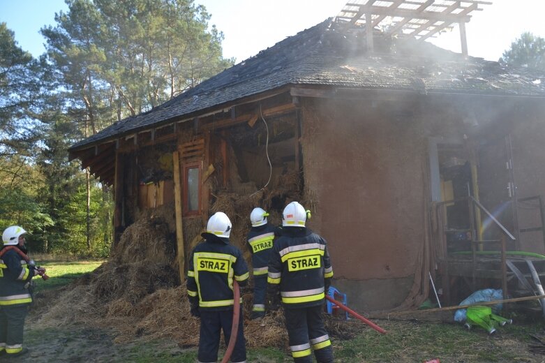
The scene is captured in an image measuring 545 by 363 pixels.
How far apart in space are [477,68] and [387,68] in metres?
3.01

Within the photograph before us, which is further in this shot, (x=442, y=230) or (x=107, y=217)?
(x=107, y=217)

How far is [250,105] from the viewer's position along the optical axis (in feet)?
26.3

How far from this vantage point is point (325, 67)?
26.1 ft

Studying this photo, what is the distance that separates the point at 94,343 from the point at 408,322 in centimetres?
495

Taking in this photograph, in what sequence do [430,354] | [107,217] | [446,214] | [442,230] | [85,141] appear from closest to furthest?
[430,354]
[442,230]
[446,214]
[85,141]
[107,217]

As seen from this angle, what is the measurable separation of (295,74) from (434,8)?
601 centimetres

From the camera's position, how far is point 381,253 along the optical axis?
7.26 m

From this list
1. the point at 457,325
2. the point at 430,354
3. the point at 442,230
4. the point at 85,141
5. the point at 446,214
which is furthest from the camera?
the point at 85,141

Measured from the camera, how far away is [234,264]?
4.21m

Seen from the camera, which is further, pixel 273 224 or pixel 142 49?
pixel 142 49

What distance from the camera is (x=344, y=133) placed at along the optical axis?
7.47 m

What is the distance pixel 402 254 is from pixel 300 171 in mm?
2485

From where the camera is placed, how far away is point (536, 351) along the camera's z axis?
476 centimetres

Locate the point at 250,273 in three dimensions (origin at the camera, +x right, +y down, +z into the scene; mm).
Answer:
(-416, 1765, 7453)

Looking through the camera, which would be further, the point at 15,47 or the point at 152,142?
the point at 15,47

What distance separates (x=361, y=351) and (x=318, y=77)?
4.50m

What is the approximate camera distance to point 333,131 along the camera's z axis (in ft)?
24.4

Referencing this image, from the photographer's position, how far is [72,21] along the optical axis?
24.7m

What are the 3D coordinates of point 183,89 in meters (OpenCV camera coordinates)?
(-6.32, -6.54, 27.42)

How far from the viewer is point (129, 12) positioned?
25.1 m

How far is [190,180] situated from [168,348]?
4544mm

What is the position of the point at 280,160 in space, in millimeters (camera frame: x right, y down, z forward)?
(203, -516, 9398)
